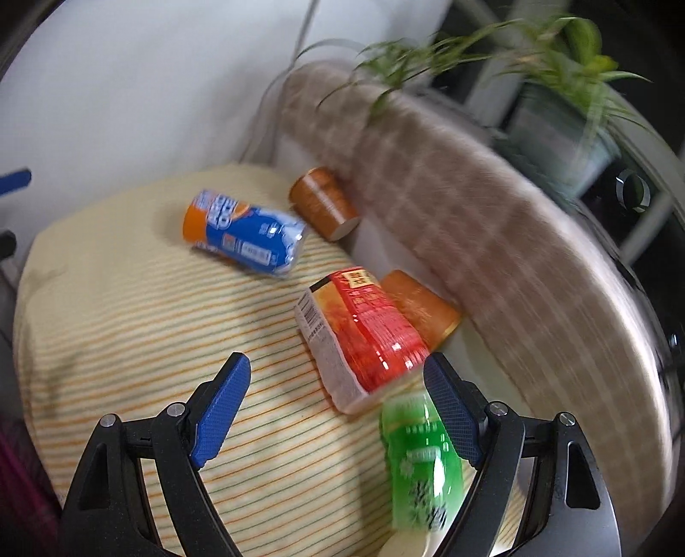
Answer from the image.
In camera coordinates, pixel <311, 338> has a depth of 19.8 centimetres.
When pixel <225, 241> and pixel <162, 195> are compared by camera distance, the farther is pixel <162, 195>.
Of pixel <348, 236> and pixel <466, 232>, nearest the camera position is pixel <466, 232>.
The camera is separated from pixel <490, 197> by 18.8 centimetres.
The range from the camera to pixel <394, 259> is 30.1 centimetres.
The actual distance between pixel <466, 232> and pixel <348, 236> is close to 17.5 centimetres.
